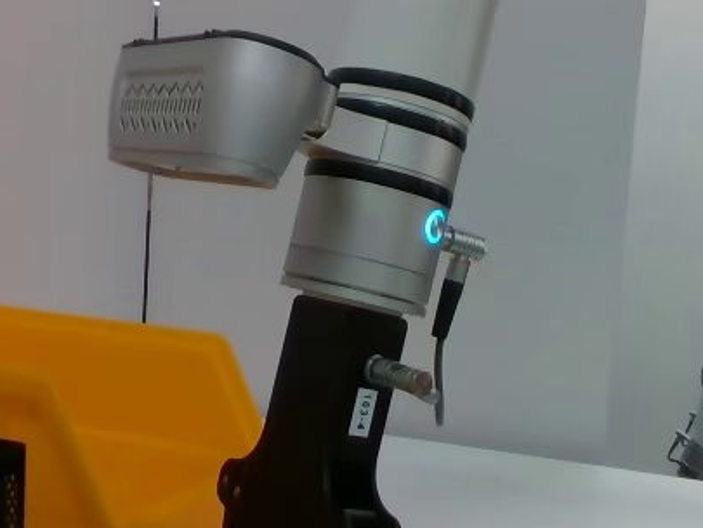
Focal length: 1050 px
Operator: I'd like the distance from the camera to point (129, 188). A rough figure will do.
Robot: around 87 cm
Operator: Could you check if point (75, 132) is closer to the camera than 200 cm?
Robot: yes
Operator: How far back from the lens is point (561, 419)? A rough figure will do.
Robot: around 83 cm
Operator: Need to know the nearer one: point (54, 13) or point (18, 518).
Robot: point (18, 518)
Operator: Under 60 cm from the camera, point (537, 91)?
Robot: no
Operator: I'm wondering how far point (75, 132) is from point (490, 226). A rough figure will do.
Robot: around 32 cm
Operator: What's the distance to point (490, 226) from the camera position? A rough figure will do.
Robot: around 83 cm
